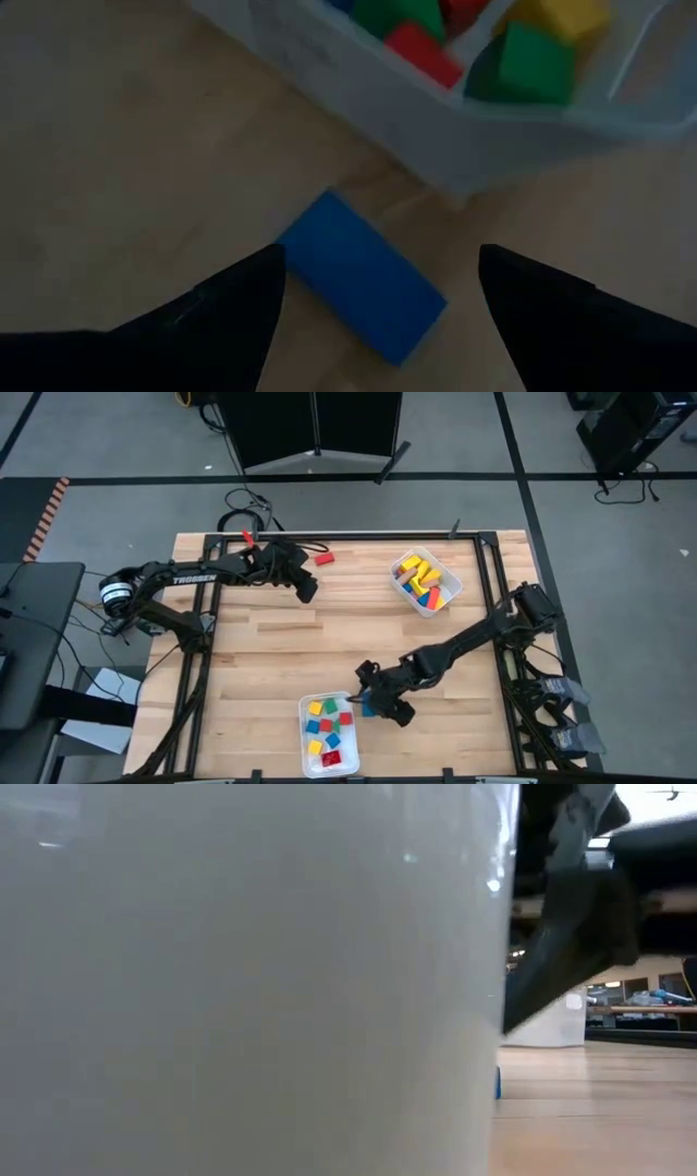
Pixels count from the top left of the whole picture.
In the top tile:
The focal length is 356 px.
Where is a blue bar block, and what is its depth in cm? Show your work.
Position in the image: (359, 275)
Endpoints: (299, 218), (422, 337)
Apparent span = sqrt((422 - 299)^2 + (337 - 218)^2) = 171 px
True span ≈ 6.2 cm
Depth = focal length * true span / apparent span = 356 * 6.2 / 171 = 12.9 cm
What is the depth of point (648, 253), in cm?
17.1
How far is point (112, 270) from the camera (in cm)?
12.7
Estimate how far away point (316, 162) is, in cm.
15.3
